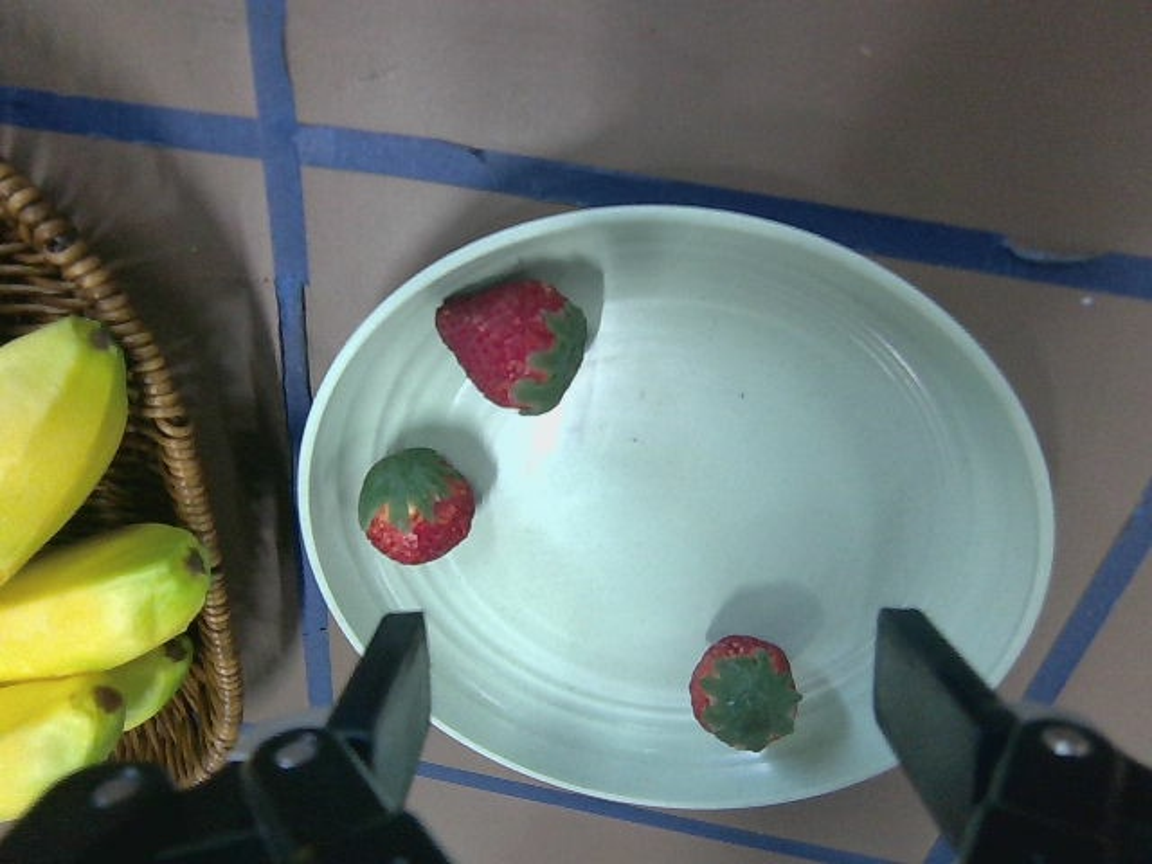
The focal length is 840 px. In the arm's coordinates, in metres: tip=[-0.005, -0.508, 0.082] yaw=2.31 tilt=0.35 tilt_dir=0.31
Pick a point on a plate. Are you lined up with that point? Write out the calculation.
Plate: pixel (782, 450)
Going straight down, the gripper lands at: (679, 434)
Gap right in the picture ~ 0.026 m
Gap up in the picture ~ -0.004 m
Picture right, in the arm's axes = (cos(yaw), sin(yaw)) = (cos(2.31), sin(2.31)) = (-0.674, 0.739)
Picture up, in the arm's axes = (-sin(yaw), cos(yaw)) = (-0.739, -0.674)
Move = gap right * picture right + gap up * picture up = 0.026 * (-0.674, 0.739) + (-0.004) * (-0.739, -0.674) = (-0.015, 0.022) m
Target = tip + move = (-0.005, -0.508) + (-0.015, 0.022) = (-0.020, -0.486) m
Distance to move = sqrt((-0.015)**2 + 0.022**2) = 0.027 m
Lined up (within 0.02 m)? 0.027 >= 0.02, so no
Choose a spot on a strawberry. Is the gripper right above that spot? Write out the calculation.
Strawberry: pixel (517, 333)
Going straight down, the gripper lands at: (679, 434)
Gap right in the picture ~ -0.036 m
Gap up in the picture ~ 0.037 m
Picture right, in the arm's axes = (cos(yaw), sin(yaw)) = (cos(2.31), sin(2.31)) = (-0.674, 0.739)
Picture up, in the arm's axes = (-sin(yaw), cos(yaw)) = (-0.739, -0.674)
Move = gap right * picture right + gap up * picture up = -0.036 * (-0.674, 0.739) + 0.037 * (-0.739, -0.674) = (-0.003, -0.052) m
Target = tip + move = (-0.005, -0.508) + (-0.003, -0.052) = (-0.008, -0.560) m
Distance to move = sqrt((-0.003)**2 + (-0.052)**2) = 0.052 m
Lined up (within 0.02 m)? 0.052 >= 0.02, so no
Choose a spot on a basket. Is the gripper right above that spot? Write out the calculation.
Basket: pixel (206, 724)
Going straight down, the gripper lands at: (679, 434)
Gap right in the picture ~ -0.151 m
Gap up in the picture ~ -0.106 m
Picture right, in the arm's axes = (cos(yaw), sin(yaw)) = (cos(2.31), sin(2.31)) = (-0.674, 0.739)
Picture up, in the arm's axes = (-sin(yaw), cos(yaw)) = (-0.739, -0.674)
Move = gap right * picture right + gap up * picture up = -0.151 * (-0.674, 0.739) + (-0.106) * (-0.739, -0.674) = (0.180, -0.040) m
Target = tip + move = (-0.005, -0.508) + (0.180, -0.040) = (0.175, -0.548) m
Distance to move = sqrt(0.180**2 + (-0.040)**2) = 0.184 m
Lined up (within 0.02 m)? 0.184 >= 0.02, so no
